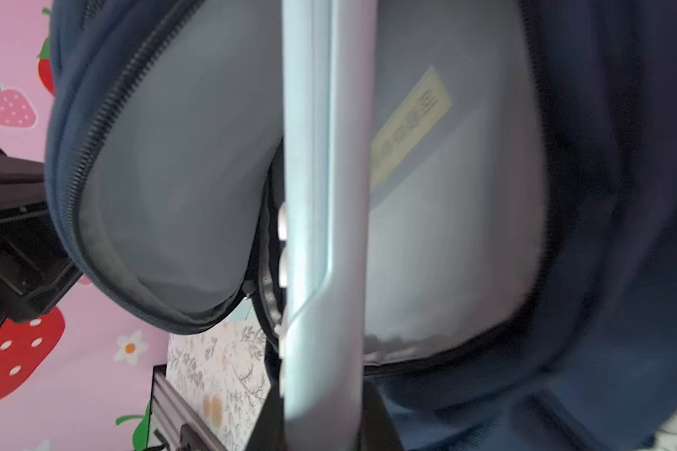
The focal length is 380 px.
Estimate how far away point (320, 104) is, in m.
0.066
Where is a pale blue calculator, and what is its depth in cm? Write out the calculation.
Position in the image: (323, 151)
Edges: (286, 207), (367, 209)
Size in pixels = √((367 − 286)² + (209 − 207)²) = 81 px
Real size ≈ 1.5 cm
Distance = focal length × real size ÷ size in pixels = 380 × 1.5 ÷ 81 = 7.0 cm
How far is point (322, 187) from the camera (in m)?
0.068
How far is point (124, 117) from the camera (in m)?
0.103
